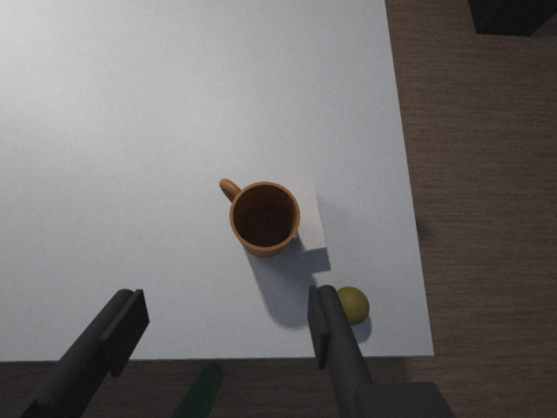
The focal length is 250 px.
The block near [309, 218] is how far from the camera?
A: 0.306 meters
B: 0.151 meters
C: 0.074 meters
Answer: A
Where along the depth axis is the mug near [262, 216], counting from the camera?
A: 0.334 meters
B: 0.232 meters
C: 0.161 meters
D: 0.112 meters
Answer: A
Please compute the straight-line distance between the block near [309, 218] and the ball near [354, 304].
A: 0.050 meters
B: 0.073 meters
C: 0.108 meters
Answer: C
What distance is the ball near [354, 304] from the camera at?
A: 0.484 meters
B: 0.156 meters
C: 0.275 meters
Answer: C
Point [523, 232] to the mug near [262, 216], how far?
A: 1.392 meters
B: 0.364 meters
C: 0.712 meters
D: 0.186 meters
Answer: A
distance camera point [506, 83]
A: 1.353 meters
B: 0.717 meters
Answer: A
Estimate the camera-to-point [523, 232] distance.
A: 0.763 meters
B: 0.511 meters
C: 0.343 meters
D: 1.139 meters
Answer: D
